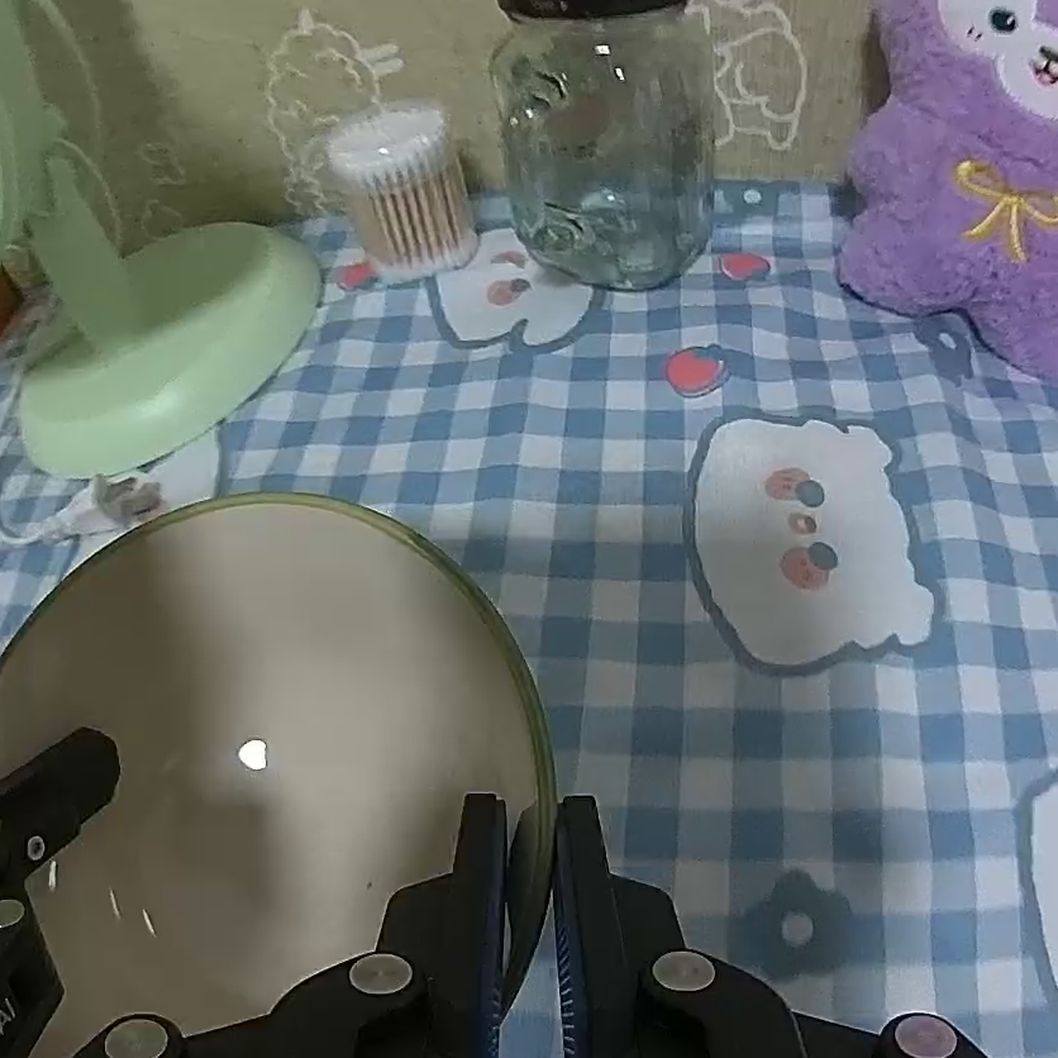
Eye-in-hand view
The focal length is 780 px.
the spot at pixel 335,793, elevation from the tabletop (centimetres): 4.8
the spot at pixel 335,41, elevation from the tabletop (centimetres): 10.2
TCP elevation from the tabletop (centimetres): 7.9
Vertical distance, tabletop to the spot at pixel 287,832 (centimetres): 4.4
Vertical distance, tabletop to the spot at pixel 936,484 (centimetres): 0.0
